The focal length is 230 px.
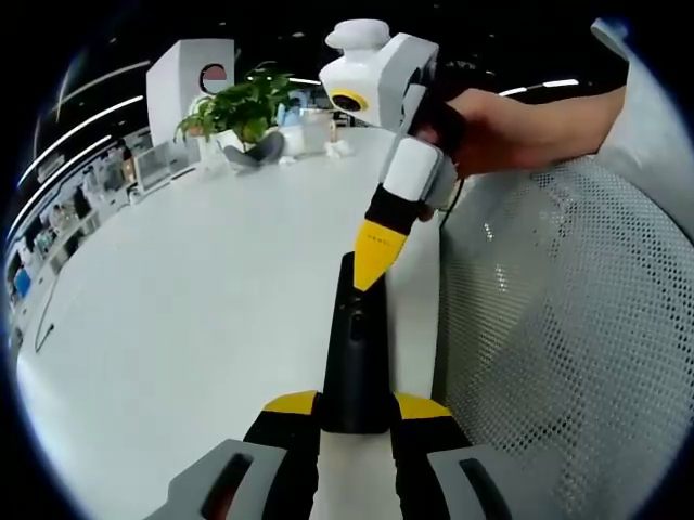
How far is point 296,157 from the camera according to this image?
0.551 meters

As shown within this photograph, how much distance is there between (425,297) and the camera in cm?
17.9

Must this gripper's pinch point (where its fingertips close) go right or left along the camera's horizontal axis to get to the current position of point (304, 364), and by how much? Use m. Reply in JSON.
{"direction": "left", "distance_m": 0.032}

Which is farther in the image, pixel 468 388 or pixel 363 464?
pixel 468 388

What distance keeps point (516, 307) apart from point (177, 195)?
704 millimetres

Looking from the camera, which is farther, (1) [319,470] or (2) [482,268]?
(2) [482,268]

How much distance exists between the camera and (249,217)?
0.958 ft

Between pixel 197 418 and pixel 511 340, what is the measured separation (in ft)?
0.673

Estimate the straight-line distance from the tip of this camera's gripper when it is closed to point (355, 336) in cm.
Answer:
1.8

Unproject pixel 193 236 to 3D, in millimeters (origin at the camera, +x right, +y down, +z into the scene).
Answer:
(-237, -60, 263)

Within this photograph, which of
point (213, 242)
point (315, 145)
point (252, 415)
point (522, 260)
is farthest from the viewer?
point (315, 145)

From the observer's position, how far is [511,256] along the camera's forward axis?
14.3cm

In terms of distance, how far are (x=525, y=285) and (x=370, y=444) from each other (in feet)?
0.444

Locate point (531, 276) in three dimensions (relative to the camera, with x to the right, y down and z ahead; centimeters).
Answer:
(11.2, -0.1, 11.8)

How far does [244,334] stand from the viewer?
152 mm

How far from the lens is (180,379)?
0.384ft

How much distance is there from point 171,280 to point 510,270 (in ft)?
1.068

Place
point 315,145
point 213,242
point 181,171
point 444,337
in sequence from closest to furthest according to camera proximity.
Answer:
point 444,337
point 213,242
point 315,145
point 181,171

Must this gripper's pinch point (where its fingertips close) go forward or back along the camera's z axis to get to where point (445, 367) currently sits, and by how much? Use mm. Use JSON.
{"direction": "forward", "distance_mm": 28}

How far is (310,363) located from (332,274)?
8.5 centimetres

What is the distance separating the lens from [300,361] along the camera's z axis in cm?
13.8

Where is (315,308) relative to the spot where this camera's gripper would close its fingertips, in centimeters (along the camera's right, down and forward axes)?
(-3.1, -2.8, 4.7)

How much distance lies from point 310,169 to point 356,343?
1.434 ft

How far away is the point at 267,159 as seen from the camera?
1.727 feet

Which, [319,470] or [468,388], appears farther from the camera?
[468,388]

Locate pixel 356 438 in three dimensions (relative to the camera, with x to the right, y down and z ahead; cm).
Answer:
(-0.1, 8.7, 10.3)

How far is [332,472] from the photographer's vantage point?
0.087 meters
